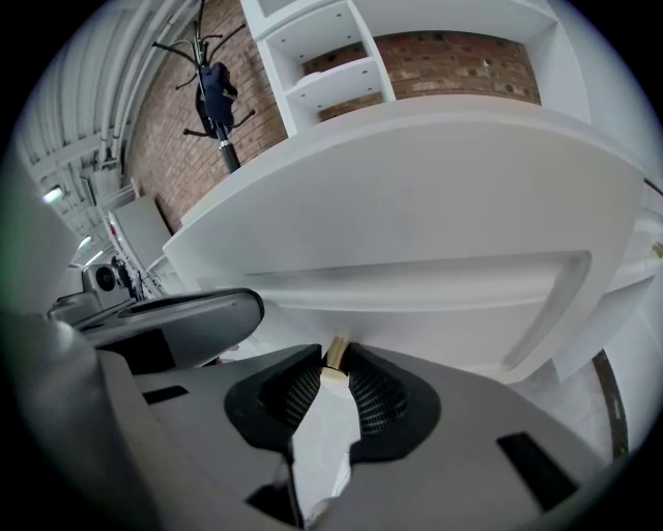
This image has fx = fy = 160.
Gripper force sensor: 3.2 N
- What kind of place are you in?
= An indoor room with white furniture
- Estimate the distance between the camera and the point at (235, 156). Answer in millimeters. Roughly is fine.
= 447
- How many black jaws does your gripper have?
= It has two black jaws.
- how about the coat stand at (229, 156), is it farther than 200 mm from the camera
= yes
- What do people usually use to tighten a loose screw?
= A screwdriver
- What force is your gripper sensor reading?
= 3.2 newtons
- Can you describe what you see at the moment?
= I see my black gripper jaws in front of a large white piece of furniture, with white shelves, a brick wall and a stand holding dark clothing behind it.
